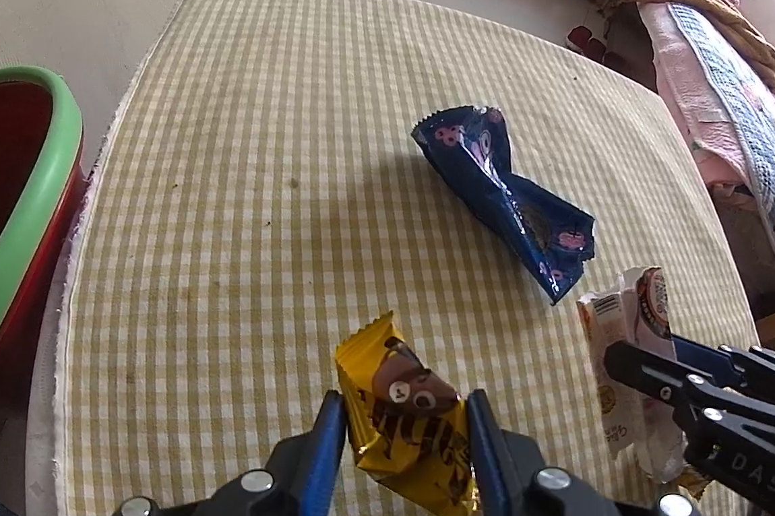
Prompt: At which pixel can you see the yellow snack wrapper, and how far away, in mm?
Response: (411, 448), 116mm

Prompt: Find a checked tablecloth and give the pixel.
Response: (290, 159)

